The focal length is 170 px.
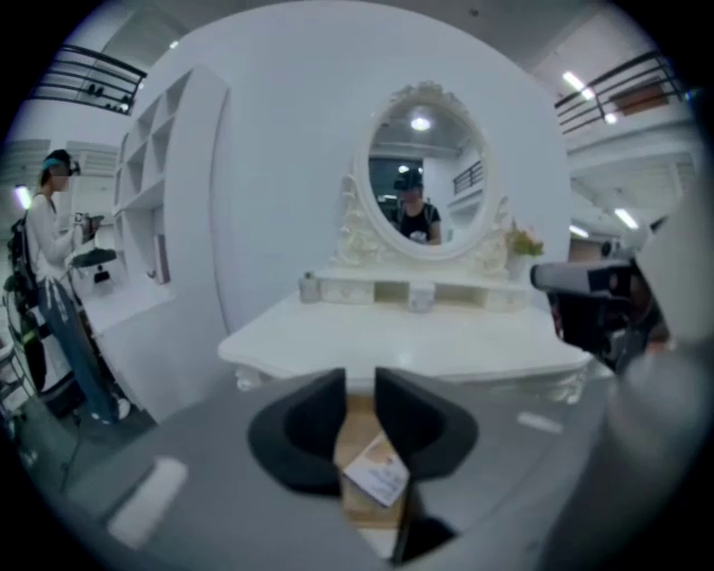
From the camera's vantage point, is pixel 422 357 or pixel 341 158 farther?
pixel 341 158

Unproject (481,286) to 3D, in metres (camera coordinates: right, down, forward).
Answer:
(0.380, 0.002, 0.452)

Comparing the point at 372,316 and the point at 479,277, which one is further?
the point at 479,277

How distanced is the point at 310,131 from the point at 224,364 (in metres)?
1.200

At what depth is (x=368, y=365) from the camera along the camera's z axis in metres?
0.262

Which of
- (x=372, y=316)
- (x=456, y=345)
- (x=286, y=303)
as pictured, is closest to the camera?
(x=456, y=345)

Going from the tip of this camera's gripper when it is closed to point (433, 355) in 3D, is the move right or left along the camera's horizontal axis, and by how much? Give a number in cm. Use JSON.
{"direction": "right", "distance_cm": 13.1}

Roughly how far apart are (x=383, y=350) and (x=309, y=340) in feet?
0.484

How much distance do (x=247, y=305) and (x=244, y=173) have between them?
0.611 meters

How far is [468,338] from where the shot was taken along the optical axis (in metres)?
0.326

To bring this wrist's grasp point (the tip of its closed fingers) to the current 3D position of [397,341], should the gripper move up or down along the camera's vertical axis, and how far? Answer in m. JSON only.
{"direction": "down", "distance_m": 0.062}

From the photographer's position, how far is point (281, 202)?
0.593 meters

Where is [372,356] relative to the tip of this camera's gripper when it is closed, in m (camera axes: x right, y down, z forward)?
(0.017, 0.073, 0.174)

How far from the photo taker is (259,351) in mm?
277

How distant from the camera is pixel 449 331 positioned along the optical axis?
0.358m

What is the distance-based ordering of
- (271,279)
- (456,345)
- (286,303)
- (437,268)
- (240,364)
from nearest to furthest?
(240,364), (456,345), (286,303), (437,268), (271,279)

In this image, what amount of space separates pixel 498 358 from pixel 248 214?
0.938 m

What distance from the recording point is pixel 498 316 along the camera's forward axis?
1.402 ft

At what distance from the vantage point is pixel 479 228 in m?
0.516

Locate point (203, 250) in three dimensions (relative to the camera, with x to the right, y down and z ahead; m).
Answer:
(-0.721, -0.164, 0.616)

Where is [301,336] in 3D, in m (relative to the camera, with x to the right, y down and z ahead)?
(-0.120, 0.109, 0.340)

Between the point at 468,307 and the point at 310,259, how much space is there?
1.945ft

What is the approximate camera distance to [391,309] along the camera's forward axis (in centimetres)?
48.1

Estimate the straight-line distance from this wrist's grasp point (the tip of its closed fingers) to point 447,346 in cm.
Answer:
27.1

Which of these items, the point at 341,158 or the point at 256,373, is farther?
the point at 341,158

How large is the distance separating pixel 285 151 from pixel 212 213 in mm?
464

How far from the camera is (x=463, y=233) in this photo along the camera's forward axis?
0.544 meters
